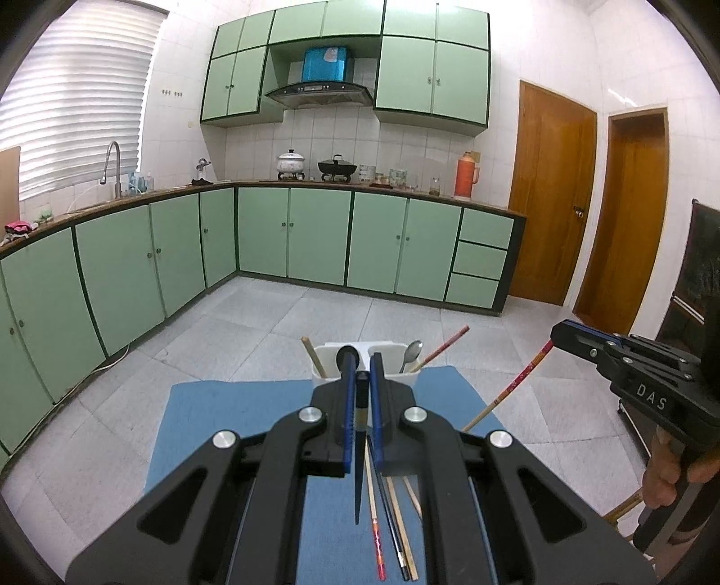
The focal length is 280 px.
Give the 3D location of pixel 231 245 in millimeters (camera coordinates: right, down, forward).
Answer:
(-1032, -389, 2006)

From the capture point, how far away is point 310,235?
1928 mm

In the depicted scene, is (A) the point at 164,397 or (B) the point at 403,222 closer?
(A) the point at 164,397

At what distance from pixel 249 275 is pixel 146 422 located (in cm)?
157.3

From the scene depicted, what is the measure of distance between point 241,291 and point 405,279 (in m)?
1.19

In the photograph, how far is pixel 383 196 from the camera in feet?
5.65

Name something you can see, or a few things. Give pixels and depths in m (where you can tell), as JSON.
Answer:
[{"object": "spoon", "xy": [412, 356], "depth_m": 0.392}, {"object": "blue mat", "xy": [234, 428]}, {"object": "wooden chopstick", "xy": [314, 358], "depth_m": 0.289}, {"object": "white holder", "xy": [410, 380]}, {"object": "dark chopstick", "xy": [359, 459]}]

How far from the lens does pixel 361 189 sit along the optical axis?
5.677 ft

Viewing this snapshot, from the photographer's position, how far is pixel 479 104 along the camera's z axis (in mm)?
1409

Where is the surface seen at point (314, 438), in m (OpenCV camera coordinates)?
(-0.013, 0.041, 0.071)

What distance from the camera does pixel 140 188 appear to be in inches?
53.36

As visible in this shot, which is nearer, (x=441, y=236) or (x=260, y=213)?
(x=441, y=236)

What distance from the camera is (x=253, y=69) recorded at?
4.989 feet

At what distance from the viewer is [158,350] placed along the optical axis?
1.16 meters

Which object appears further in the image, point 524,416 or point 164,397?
point 524,416

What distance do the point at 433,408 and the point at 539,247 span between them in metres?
2.33

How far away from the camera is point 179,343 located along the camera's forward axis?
1257 millimetres

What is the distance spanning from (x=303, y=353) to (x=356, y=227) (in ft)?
3.07
